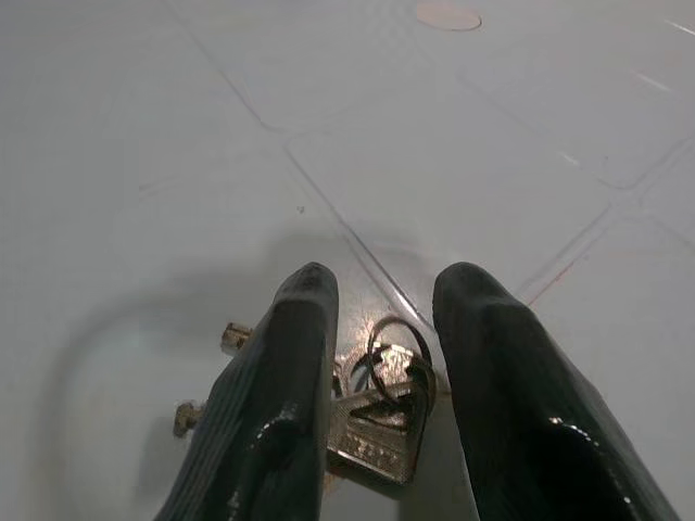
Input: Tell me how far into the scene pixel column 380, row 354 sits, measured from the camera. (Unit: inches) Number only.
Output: 4.5
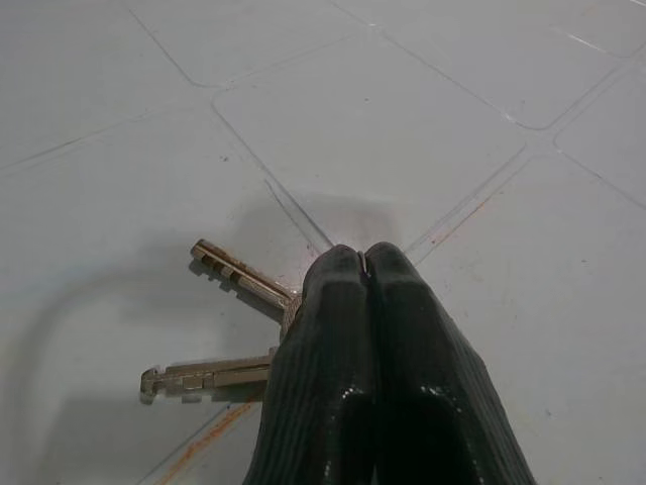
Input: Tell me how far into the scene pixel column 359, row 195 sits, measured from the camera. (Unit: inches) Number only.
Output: 5.4
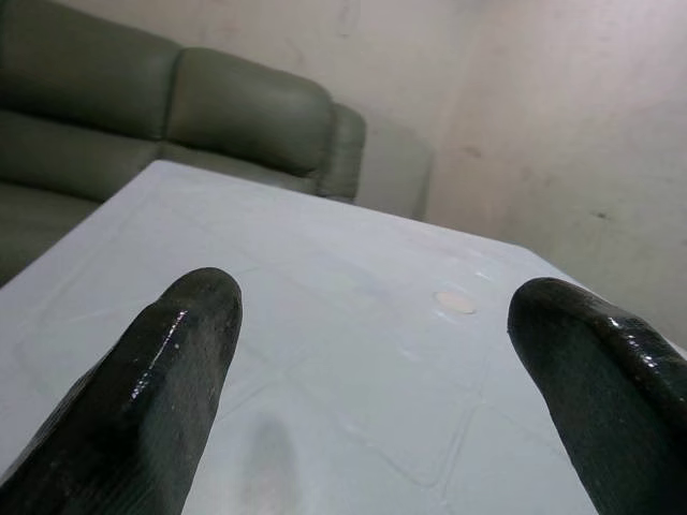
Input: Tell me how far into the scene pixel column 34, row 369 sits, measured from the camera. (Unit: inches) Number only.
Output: 8.1
